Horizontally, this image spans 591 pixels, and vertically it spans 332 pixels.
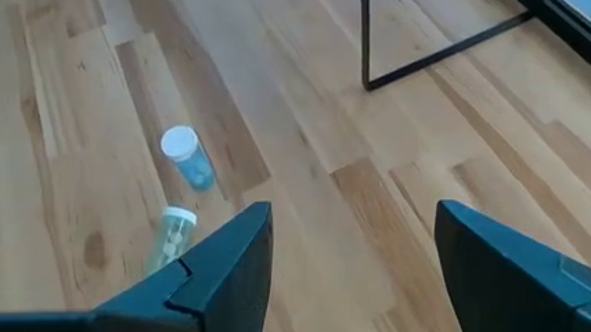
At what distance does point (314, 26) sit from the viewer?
46.8cm

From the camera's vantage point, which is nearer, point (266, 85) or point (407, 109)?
point (407, 109)

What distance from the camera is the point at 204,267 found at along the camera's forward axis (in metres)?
0.072

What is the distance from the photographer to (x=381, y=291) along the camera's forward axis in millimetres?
331

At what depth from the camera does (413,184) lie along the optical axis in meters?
0.368

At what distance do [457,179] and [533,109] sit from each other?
104mm

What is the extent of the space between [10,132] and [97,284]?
0.630 ft

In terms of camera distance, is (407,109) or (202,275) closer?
(202,275)

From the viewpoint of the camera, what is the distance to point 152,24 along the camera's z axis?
0.495 m

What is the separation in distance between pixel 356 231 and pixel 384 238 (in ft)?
0.072

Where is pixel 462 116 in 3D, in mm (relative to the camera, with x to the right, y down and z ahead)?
(151, -44, 394)

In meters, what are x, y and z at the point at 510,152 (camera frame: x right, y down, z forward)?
(0.183, -0.011, 0.372)

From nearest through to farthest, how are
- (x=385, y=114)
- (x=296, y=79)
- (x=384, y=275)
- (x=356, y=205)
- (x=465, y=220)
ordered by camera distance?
1. (x=465, y=220)
2. (x=384, y=275)
3. (x=356, y=205)
4. (x=385, y=114)
5. (x=296, y=79)

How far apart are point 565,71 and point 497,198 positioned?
15.7 cm

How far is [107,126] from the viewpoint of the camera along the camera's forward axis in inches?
16.96

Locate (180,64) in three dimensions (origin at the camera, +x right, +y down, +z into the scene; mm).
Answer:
(-117, -104, 460)

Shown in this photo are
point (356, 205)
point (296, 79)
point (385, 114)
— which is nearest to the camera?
point (356, 205)

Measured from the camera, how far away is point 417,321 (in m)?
0.318

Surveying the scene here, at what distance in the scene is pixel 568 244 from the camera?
331 millimetres

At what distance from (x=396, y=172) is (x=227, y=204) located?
0.143 meters

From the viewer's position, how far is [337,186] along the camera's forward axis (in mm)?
375

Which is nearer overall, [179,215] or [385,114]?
[179,215]

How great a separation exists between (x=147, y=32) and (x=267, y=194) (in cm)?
24.5
